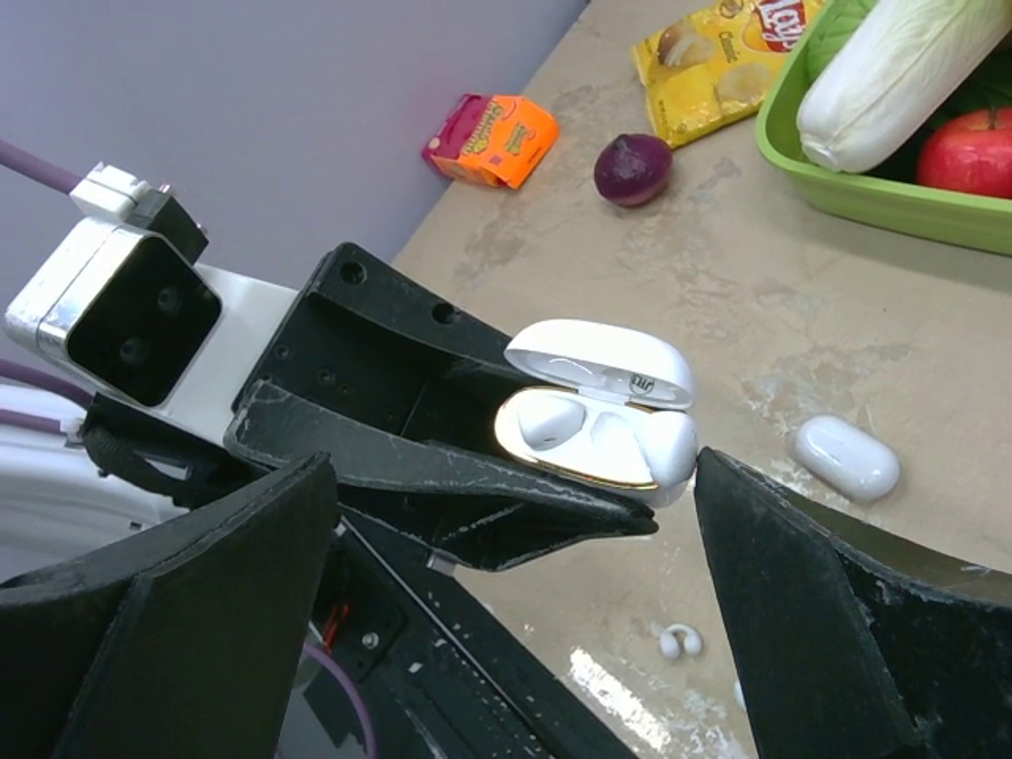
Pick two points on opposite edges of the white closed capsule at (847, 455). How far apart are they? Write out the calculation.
Physical size ~ 4.0 cm
Endpoints: (829, 483), (863, 432)
Size in the image = sqrt((863 - 829)**2 + (483 - 432)**2) = 61 px
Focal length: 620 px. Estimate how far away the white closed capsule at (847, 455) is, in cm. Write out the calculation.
Depth = focal length * physical size / size in the image = 620 * 4.0 / 61 = 40.7 cm
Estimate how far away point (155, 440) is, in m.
0.245
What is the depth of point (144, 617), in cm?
7.3
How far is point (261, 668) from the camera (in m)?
0.106
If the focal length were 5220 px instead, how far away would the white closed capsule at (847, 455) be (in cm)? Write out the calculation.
Depth = focal length * physical size / size in the image = 5220 * 4.0 / 61 = 342.3 cm
